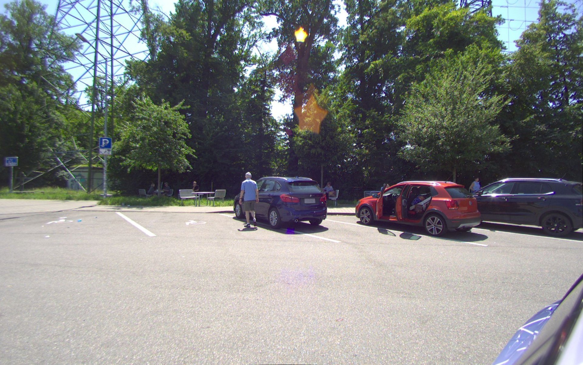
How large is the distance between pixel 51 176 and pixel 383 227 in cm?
5156

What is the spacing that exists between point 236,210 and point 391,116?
64.2 ft

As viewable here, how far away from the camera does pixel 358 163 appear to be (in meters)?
24.9

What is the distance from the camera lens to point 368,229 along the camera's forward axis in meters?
9.00

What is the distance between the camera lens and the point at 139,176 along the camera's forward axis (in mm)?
29667

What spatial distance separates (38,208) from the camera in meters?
14.4

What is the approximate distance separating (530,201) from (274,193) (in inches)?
297

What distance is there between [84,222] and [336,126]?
1309cm

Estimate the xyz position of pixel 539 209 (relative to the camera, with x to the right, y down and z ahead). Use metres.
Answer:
(7.27, 0.85, 8.72)

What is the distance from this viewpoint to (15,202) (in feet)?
55.9

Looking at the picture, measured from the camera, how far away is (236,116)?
1119 inches

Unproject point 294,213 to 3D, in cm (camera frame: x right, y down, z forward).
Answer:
(20, 98, 882)

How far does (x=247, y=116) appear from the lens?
27567 millimetres

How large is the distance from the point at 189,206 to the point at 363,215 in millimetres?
9625

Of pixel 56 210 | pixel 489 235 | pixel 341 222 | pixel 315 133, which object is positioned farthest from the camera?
pixel 315 133

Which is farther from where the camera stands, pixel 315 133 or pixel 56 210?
pixel 315 133

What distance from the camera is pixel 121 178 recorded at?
32.7 meters

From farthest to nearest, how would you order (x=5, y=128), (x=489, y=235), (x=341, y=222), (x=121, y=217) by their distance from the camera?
(x=5, y=128), (x=121, y=217), (x=341, y=222), (x=489, y=235)

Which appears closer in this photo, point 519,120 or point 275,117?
point 519,120

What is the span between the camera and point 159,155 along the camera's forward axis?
17.7 meters

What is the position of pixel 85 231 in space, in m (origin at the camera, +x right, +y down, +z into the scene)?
(-5.65, 1.40, 8.43)

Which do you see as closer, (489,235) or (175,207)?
(489,235)

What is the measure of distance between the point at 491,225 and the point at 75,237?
1238 centimetres
